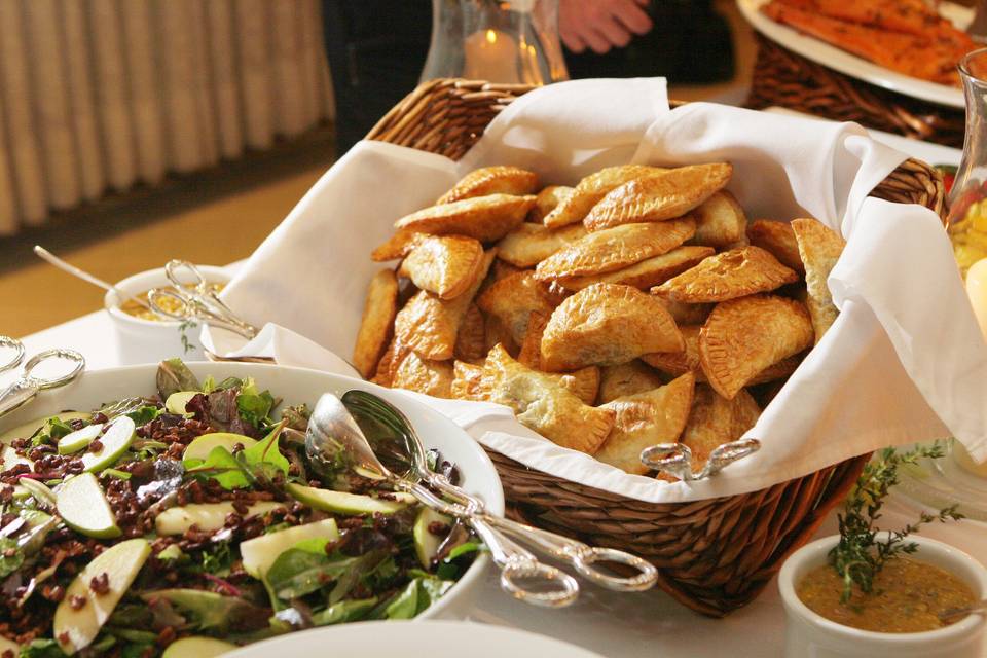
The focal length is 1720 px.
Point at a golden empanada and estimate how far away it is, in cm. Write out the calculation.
Pixel: (615, 249)
Endpoints: (535, 271), (695, 226)
Span in pixels = √((695 - 535)² + (271 - 226)²) = 166 px
Physical span ≈ 12.3 cm
Distance from the camera = focal length × physical span / span in pixels = 1720 × 12.3 / 166 = 127.4 cm
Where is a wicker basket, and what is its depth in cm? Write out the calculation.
Pixel: (656, 533)
Endpoints: (438, 80), (759, 590)
Span in pixels = √((759 - 438)² + (590 - 80)²) = 603 px
Physical span ≈ 38.6 cm
Distance from the camera = focal length × physical span / span in pixels = 1720 × 38.6 / 603 = 110.1 cm
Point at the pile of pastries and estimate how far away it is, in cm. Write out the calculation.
Pixel: (599, 306)
Endpoints: (369, 298), (834, 311)
Span in pixels = √((834 - 369)² + (311 - 298)²) = 465 px
Physical span ≈ 34.1 cm
Distance from the camera = focal length × physical span / span in pixels = 1720 × 34.1 / 465 = 126.1 cm
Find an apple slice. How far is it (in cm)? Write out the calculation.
Pixel: (205, 516)
Endpoints: (154, 523), (284, 504)
Span in pixels = √((284 - 154)² + (523 - 504)²) = 131 px
Physical span ≈ 7.4 cm
Distance from the camera = focal length × physical span / span in pixels = 1720 × 7.4 / 131 = 97.2 cm
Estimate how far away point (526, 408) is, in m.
1.194
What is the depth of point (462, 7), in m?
1.664
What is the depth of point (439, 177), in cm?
152.3
